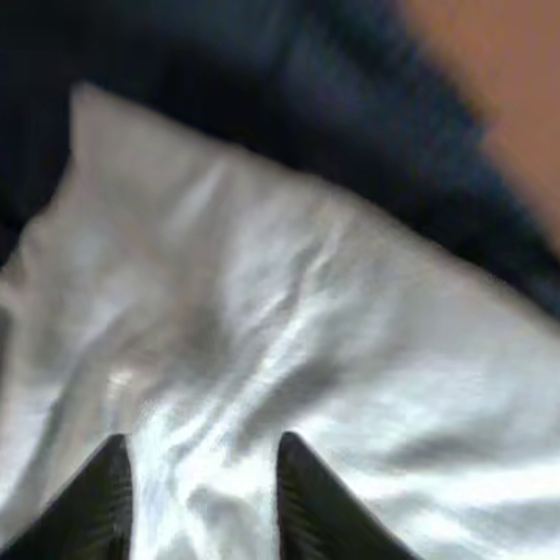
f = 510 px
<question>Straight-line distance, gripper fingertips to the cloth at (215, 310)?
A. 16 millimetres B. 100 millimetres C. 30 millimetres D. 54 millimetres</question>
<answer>B</answer>
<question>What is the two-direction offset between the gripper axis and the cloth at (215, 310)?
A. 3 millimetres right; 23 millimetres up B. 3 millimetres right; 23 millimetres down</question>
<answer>B</answer>
